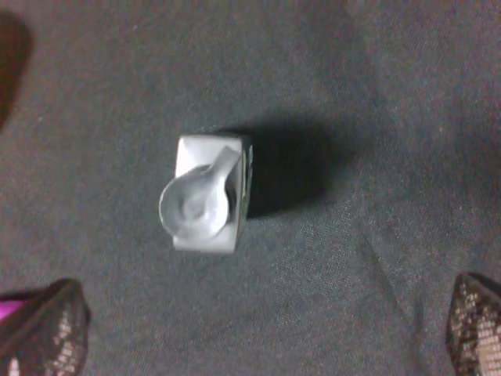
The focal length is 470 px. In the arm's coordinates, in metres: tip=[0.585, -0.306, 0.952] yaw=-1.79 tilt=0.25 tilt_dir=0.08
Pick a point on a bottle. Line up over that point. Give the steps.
Bottle: pixel (205, 197)
Spot straight below the gripper: (278, 185)
Gap right in the picture ≈ -0.031 m
Gap up in the picture ≈ 0.014 m (measured parallel to the ground, though from here the point appears below the landing spot)
Picture right, in the arm's axes = (cos(yaw), sin(yaw)) = (cos(-1.79), sin(-1.79)) = (-0.217, -0.976)
Picture up, in the arm's axes = (-sin(yaw), cos(yaw)) = (0.976, -0.217)
Move = gap right × picture right + gap up × picture up = -0.031 × (-0.217, -0.976) + 0.014 × (0.976, -0.217) = (0.020, 0.027) m
Target = tip + move = (0.585, -0.306) + (0.020, 0.027) = (0.605, -0.279) m
Distance to move = √(0.020² + 0.027²) = 0.034 m
Lined up already (within 0.02 m)? 0.034 ≥ 0.02, so no
